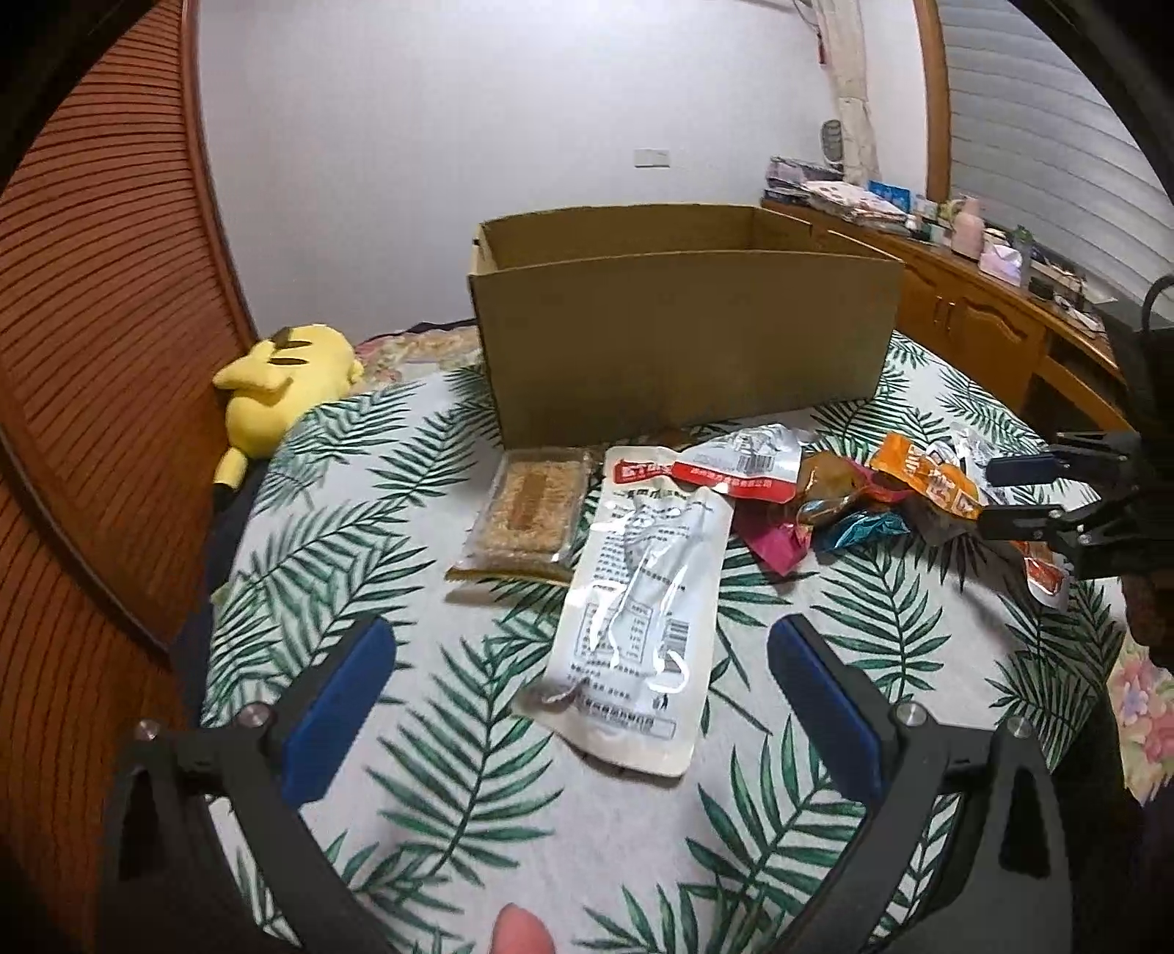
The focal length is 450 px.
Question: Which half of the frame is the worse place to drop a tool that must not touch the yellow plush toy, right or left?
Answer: left

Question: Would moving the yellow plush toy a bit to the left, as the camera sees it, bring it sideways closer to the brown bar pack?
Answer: no

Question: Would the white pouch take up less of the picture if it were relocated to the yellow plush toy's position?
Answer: yes

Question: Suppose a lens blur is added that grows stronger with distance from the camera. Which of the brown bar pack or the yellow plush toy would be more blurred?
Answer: the yellow plush toy

